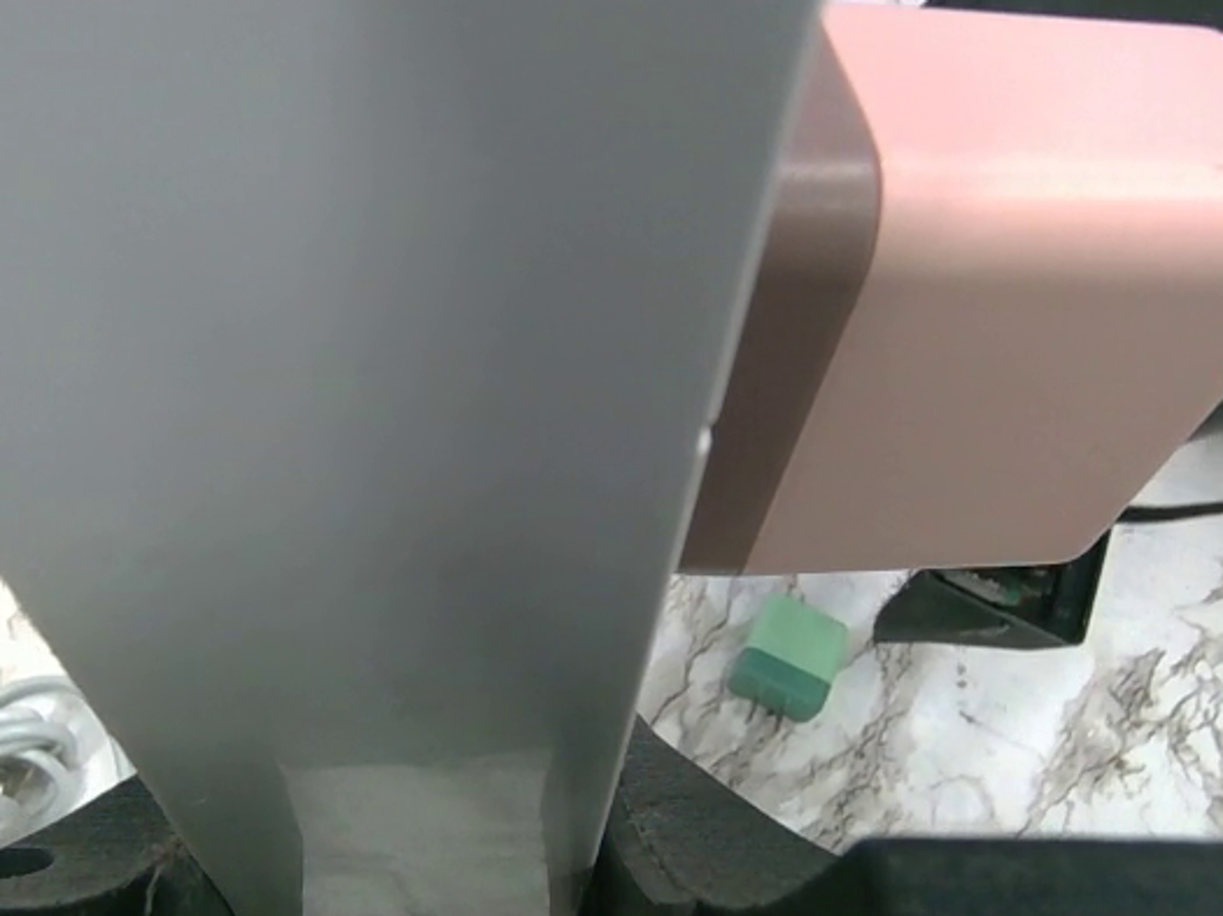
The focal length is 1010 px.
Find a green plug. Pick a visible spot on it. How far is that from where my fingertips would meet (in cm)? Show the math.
Where the fingertips would meet: pixel (445, 675), depth ≈ 14.9 cm
Green plug: pixel (795, 642), depth ≈ 45.6 cm
Ahead = object depth - fingertip depth = 45.6 - 14.9 = 30.7 cm
Right of the fingertips ≈ 14.3 cm
Down from the fingertips ≈ 2.4 cm
Total distance = sqrt(ahead^2 + right^2 + down^2) = sqrt(30.7^2 + 14.3^2 + 2.4^2) = 34.0 cm
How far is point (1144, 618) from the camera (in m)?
0.499
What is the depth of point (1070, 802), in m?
0.458
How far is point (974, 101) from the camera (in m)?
0.064
